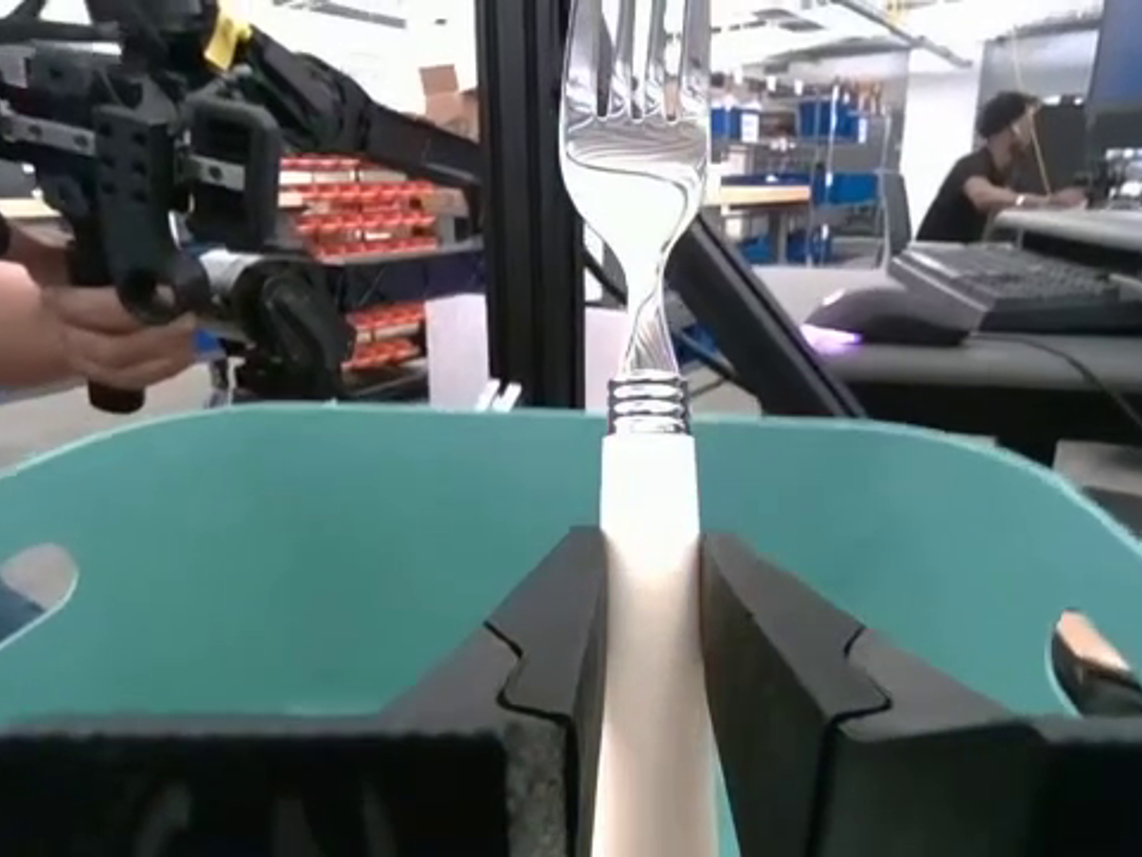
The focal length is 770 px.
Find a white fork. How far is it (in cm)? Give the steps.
Pixel: (634, 129)
Edge pixels: (567, 188), (703, 188)
Size in pixels = 703 - 567 = 136 px
Physical size ~ 1.8 cm
Distance from the camera = focal length * physical size / size in pixels = 770 * 1.8 / 136 = 10.2 cm
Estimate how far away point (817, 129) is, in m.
4.212
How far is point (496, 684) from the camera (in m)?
0.064
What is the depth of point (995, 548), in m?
0.203
